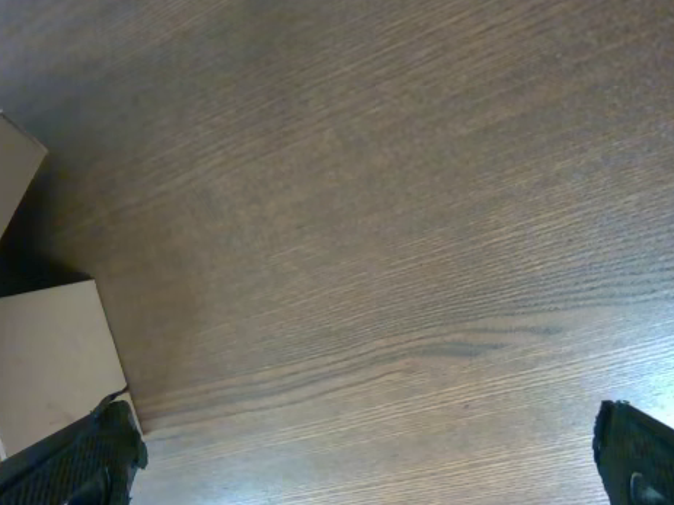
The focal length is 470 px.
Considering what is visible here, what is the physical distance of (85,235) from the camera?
384mm

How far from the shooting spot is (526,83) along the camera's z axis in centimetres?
27.3

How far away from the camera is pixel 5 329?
312 millimetres

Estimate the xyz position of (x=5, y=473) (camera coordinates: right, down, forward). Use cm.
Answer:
(-4.5, 3.0, 6.7)

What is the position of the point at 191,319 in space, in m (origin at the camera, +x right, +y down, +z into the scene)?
(-0.108, 0.050, 0.363)

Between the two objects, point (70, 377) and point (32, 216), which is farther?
point (32, 216)

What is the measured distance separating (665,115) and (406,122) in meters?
0.148

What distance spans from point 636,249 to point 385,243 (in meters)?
0.152

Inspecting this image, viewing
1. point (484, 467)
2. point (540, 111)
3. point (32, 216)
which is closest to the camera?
point (540, 111)

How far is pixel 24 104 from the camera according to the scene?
0.388 metres

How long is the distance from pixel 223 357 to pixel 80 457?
0.286 metres

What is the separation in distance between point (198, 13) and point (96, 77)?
0.096 m

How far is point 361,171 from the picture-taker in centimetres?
31.0

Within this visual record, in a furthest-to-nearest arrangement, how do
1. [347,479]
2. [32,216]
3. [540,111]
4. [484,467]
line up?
[32,216]
[347,479]
[484,467]
[540,111]

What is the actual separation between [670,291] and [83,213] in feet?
1.358

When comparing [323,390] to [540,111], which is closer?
[540,111]

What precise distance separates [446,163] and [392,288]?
0.088m

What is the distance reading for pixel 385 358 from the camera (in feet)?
1.048

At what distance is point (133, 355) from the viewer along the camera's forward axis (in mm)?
384

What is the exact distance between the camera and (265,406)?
0.352 m

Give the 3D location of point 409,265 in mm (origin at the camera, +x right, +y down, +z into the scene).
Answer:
(48, 9, 307)

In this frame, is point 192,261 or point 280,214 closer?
point 280,214

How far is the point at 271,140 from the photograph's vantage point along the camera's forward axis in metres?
0.327
